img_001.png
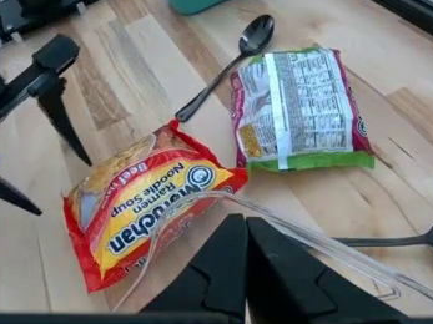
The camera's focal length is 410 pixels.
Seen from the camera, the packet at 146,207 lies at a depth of 12.3 in.
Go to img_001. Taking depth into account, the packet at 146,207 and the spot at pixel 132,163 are 2.0 in apart.
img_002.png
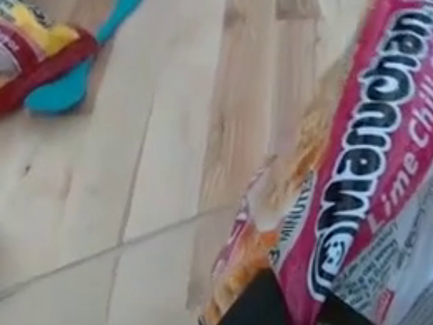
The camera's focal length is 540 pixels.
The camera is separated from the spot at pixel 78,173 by 14.6 in.
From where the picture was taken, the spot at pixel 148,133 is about 15.3 in away.
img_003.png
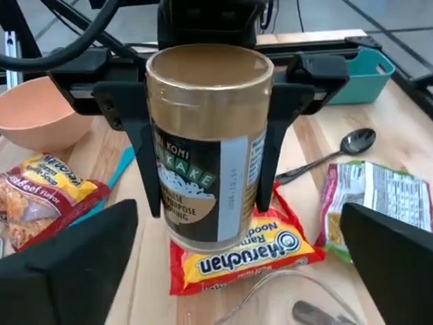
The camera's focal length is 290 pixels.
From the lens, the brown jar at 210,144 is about 5.1 in away.
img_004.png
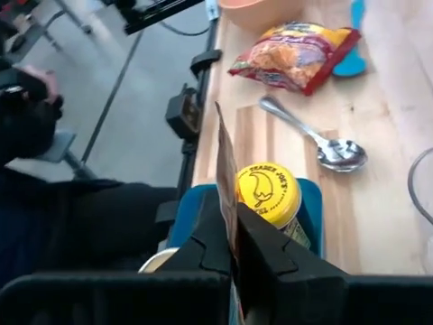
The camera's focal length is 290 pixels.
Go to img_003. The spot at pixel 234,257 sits 10.7 in from the camera.
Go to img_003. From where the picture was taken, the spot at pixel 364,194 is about 12.4 in away.
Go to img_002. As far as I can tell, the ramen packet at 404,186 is 4.1 in from the camera.
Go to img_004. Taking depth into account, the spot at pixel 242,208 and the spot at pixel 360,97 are 11.9 in apart.
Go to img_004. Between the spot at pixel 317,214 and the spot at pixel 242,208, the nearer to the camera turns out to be the spot at pixel 242,208.
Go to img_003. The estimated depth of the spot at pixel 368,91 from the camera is 19.4 in.
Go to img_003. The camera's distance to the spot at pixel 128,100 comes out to 6.6 in.
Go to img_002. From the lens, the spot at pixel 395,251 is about 4.2 in away.
